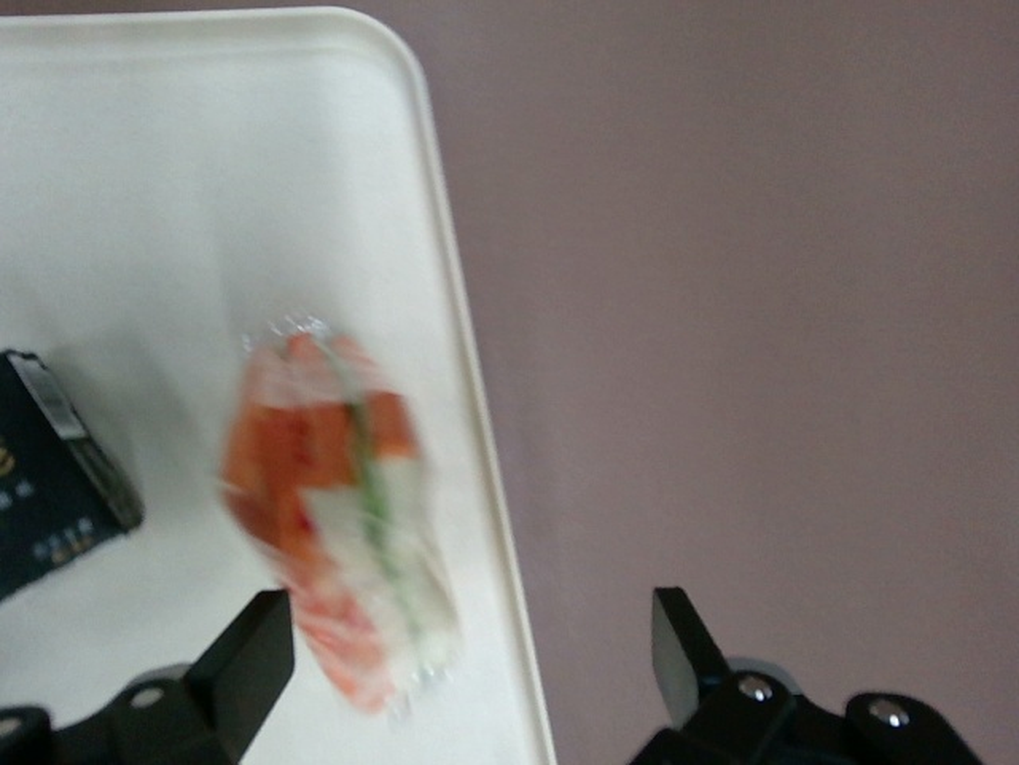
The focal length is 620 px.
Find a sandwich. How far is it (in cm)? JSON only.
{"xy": [338, 510], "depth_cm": 22.1}
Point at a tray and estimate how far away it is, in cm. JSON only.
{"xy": [191, 192], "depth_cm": 23.8}
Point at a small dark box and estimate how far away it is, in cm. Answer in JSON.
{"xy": [56, 478], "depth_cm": 19.8}
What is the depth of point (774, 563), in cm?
30.5
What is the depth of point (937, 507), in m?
0.33
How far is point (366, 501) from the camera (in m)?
0.23
